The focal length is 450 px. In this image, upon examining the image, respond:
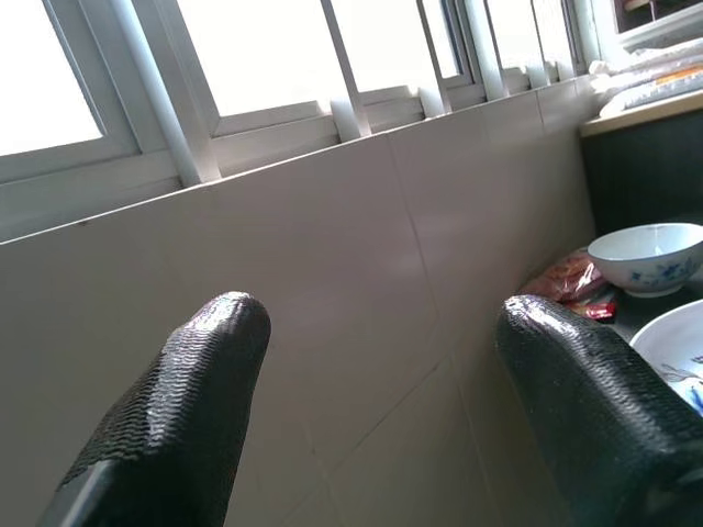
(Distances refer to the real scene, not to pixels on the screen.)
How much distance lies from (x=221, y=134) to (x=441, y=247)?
0.244 m

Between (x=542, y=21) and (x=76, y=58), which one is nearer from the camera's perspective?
(x=76, y=58)

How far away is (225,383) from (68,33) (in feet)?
1.164

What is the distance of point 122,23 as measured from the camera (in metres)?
0.326

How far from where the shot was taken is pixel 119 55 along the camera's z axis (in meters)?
0.332

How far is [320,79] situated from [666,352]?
40.7 centimetres

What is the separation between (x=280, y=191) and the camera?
13.05 inches

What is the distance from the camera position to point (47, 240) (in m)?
0.225

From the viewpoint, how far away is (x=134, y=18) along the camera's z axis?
12.48 inches

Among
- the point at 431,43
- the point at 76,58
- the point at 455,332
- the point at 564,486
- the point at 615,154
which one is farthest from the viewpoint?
the point at 615,154

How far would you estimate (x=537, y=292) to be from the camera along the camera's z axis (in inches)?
21.45

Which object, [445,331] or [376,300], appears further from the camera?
[445,331]

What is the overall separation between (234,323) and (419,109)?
0.592 meters

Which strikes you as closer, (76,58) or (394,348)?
(76,58)

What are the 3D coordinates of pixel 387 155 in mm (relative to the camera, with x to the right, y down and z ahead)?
(32, -102, 423)

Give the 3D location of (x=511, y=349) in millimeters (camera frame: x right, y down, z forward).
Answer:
(33, 18, 95)

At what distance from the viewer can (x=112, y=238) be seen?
0.246 m

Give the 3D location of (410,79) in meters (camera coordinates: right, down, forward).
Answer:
(0.078, -0.254, 0.618)

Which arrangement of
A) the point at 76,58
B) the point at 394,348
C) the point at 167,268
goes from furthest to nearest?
the point at 394,348 > the point at 76,58 > the point at 167,268

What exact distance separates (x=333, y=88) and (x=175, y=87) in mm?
188

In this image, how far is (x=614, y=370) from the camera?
2.61 inches

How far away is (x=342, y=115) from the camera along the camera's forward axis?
48.3 cm
